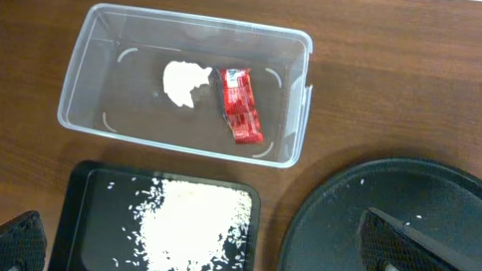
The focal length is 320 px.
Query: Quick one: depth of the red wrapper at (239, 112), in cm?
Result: approximately 49.8 cm
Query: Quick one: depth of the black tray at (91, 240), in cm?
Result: approximately 47.0 cm
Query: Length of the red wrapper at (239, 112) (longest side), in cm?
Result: approximately 11.7 cm
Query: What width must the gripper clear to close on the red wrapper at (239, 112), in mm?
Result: approximately 46 mm
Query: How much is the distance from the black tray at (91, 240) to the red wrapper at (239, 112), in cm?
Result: approximately 29.0 cm
